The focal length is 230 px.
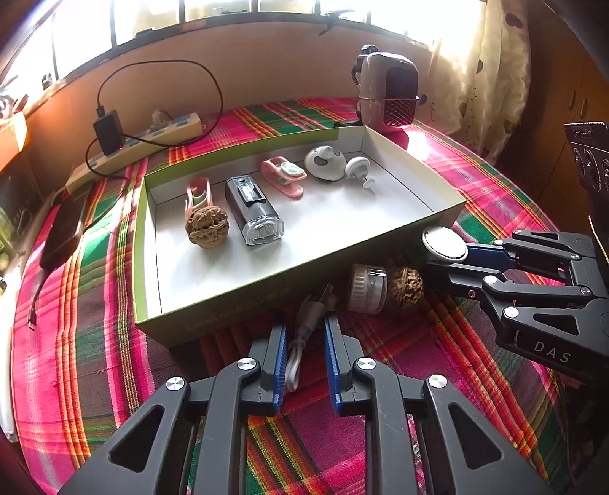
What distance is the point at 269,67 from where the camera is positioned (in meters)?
0.357

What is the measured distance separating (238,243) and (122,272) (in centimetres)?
10.0

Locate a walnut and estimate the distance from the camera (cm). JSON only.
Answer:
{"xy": [405, 289], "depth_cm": 11.9}

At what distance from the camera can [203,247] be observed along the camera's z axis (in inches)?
6.00

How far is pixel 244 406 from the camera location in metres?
0.063

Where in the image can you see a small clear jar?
(366, 289)

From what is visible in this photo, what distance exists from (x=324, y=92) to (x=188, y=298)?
0.533m

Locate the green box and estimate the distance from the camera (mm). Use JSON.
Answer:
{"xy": [228, 304], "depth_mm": 108}

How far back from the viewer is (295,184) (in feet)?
0.674

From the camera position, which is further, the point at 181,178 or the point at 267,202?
the point at 181,178

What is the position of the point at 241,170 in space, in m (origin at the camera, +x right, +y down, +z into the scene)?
(-0.061, -0.084, 0.210)

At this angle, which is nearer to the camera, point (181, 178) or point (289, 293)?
point (289, 293)

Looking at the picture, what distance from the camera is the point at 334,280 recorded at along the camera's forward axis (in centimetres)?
14.1

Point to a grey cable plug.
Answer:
[310,310]

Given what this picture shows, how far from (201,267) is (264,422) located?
105 millimetres

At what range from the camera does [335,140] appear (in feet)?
0.757

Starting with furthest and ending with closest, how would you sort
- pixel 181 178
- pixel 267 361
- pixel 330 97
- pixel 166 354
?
pixel 330 97, pixel 181 178, pixel 166 354, pixel 267 361

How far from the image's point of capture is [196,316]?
0.104 meters

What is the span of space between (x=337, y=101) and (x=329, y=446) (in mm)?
571

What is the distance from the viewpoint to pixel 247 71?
1.141ft

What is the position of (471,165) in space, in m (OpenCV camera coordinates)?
(0.270, -0.151, 0.286)
